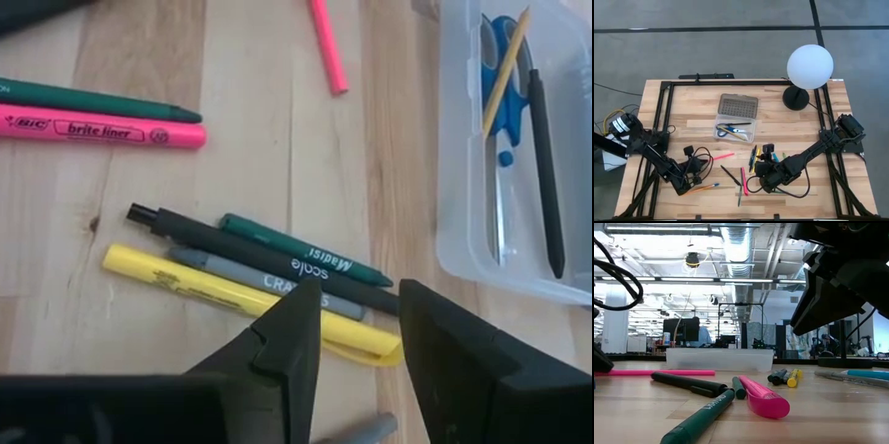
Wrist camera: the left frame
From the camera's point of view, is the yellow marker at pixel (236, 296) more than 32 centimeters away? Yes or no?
no
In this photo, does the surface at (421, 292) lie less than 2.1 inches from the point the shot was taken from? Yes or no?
no
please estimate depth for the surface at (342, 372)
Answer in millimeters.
That's 177 millimeters.
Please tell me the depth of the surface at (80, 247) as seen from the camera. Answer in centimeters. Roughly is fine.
14 centimeters.
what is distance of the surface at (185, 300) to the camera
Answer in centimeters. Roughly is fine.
The surface at (185, 300) sits about 15 centimeters away.
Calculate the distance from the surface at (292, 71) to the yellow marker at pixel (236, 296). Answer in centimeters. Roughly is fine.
Estimated: 12 centimeters.
